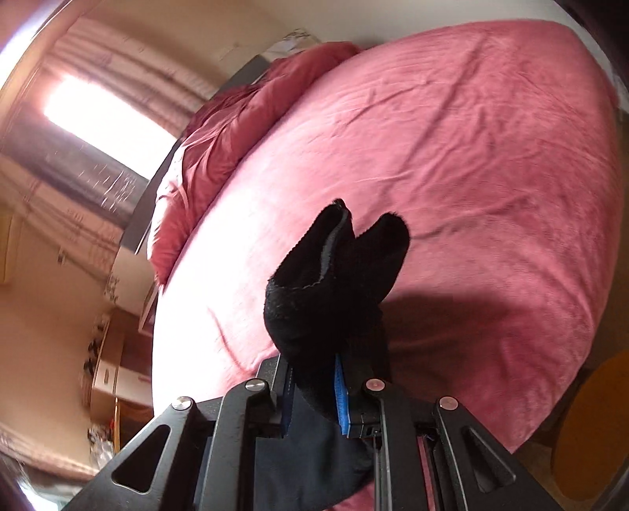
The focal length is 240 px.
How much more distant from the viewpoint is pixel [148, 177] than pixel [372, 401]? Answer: 138.1 centimetres
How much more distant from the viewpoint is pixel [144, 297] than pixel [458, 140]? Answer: 150.2 centimetres
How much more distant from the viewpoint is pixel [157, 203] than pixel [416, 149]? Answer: 81.8 centimetres
